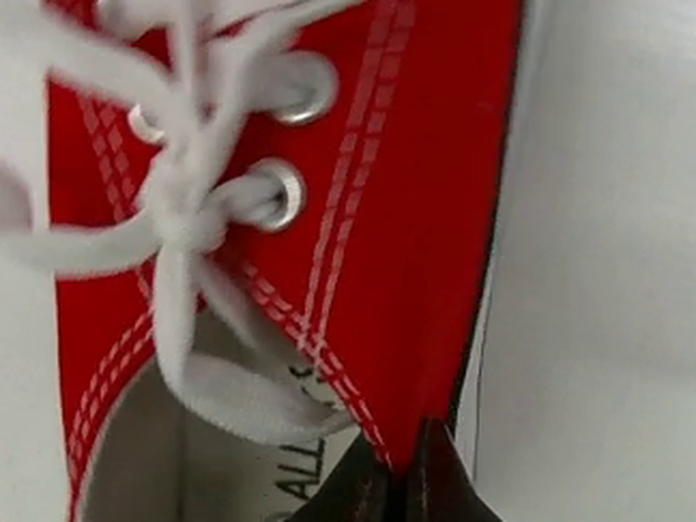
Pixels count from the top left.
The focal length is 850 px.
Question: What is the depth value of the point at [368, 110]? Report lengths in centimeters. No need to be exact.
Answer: around 12 centimeters

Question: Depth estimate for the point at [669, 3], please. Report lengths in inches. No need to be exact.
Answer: around 7 inches

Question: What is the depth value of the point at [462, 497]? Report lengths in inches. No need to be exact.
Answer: around 4 inches

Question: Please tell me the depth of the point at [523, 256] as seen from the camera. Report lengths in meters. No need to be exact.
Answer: around 0.20 meters

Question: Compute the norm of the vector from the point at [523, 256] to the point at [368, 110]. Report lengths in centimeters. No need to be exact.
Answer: around 9 centimeters

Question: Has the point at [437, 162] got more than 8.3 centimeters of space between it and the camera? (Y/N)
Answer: Y

